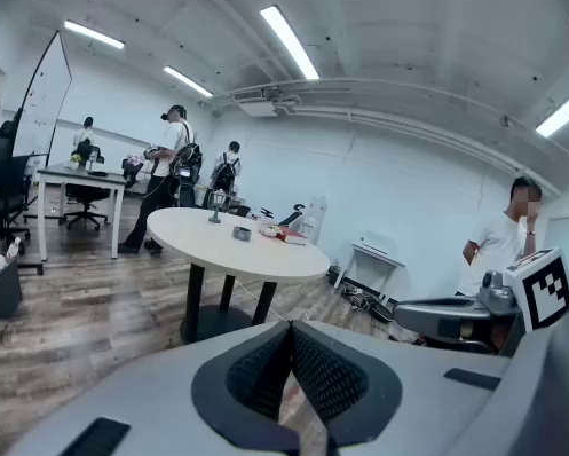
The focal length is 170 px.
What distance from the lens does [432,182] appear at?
240.1cm

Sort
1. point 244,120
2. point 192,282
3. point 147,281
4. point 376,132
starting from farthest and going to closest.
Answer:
point 244,120 → point 376,132 → point 147,281 → point 192,282

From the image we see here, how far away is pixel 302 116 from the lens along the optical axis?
367.1 cm

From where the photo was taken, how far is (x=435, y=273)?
228.2 cm

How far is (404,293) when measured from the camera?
8.192ft

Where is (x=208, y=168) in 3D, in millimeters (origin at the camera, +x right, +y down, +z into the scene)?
(-2369, -1874, 5110)

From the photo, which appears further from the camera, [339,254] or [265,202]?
[265,202]

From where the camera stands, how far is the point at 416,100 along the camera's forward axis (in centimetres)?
222.6

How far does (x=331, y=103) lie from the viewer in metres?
2.99

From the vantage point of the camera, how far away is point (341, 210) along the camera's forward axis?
314.1 cm

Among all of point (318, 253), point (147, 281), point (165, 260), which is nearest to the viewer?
point (318, 253)

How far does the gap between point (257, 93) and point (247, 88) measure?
21.7 centimetres

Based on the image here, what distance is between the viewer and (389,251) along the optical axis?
2683 millimetres

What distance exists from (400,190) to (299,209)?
1855 mm

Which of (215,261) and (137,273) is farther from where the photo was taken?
(137,273)

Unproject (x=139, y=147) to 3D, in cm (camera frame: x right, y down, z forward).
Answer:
(-365.5, -208.8, 345.3)

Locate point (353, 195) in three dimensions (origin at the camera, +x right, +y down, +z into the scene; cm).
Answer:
(126.5, -61.5, 305.7)

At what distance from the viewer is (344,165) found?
317.6cm

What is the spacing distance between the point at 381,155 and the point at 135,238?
3.99 meters

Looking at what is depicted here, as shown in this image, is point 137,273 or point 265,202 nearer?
point 137,273

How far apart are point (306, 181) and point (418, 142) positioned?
229.6 cm

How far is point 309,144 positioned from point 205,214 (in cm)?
316.5

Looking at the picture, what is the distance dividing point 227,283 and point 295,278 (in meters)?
0.89
